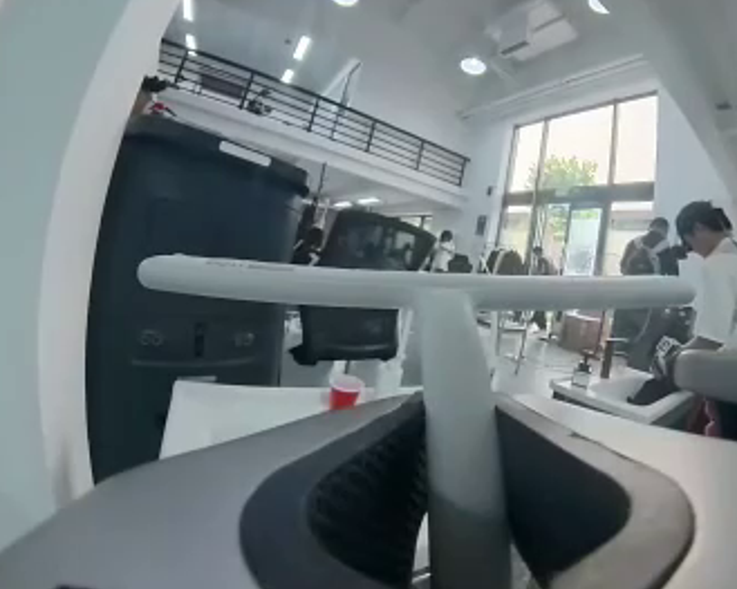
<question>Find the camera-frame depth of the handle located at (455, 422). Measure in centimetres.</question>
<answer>It's 9.8 centimetres away.</answer>
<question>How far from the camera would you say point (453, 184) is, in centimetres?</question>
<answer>Roughly 682.5 centimetres from the viewpoint.</answer>
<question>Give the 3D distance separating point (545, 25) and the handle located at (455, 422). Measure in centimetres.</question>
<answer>609.3 centimetres</answer>
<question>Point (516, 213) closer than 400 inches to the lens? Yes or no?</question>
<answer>Yes</answer>
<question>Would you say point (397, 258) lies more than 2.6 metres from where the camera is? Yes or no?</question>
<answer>No</answer>
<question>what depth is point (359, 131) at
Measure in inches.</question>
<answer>It's about 234.4 inches away.</answer>
